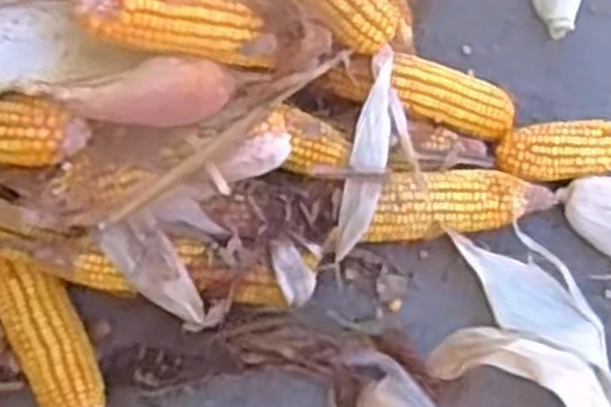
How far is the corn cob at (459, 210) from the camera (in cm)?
72.5
